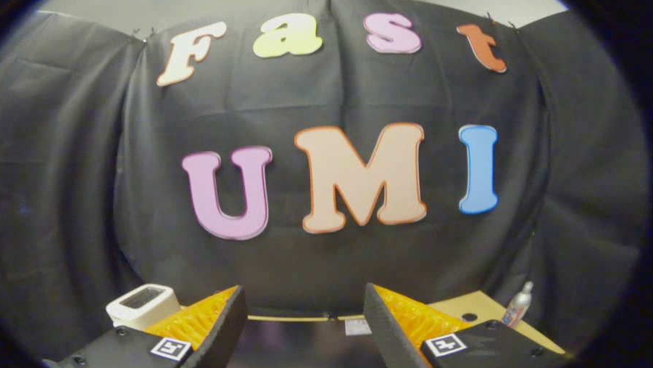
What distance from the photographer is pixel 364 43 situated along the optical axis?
62.7cm

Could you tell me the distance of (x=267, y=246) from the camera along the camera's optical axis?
665 mm

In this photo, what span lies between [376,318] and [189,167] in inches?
28.65

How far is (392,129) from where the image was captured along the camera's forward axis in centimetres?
63.7

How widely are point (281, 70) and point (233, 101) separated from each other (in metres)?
0.19

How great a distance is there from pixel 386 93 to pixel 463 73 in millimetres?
319

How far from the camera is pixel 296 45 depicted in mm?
640

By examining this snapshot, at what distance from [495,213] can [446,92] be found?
0.48 metres

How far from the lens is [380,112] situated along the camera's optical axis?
2.091 ft

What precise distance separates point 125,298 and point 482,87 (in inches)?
52.76

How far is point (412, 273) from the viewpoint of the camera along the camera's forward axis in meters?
0.67

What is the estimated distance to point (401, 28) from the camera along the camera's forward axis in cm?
62.2

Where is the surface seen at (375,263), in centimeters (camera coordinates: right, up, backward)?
(15.2, -27.0, -66.8)

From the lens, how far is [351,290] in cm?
67.4

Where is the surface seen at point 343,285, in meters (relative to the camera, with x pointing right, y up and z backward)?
(0.059, -0.358, -0.673)

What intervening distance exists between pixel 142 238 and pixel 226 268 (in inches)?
14.69

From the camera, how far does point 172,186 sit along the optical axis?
26.07 inches

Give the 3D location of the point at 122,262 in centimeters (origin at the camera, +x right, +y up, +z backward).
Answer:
(-81.5, -35.2, -63.5)
